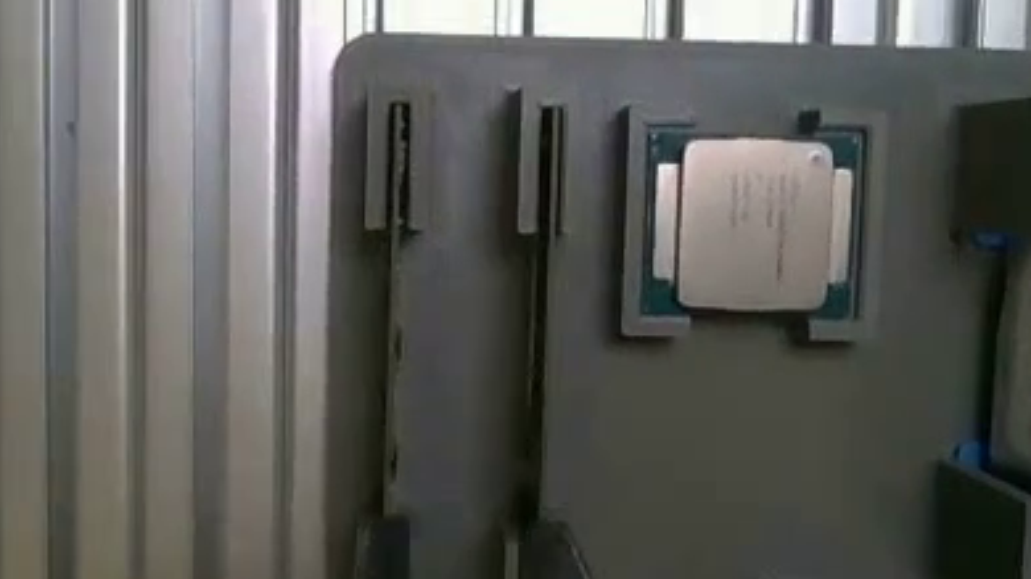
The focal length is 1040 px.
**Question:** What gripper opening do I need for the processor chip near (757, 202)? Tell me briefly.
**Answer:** The estimated width of the processor chip near (757, 202) is 3.9 centimetres.

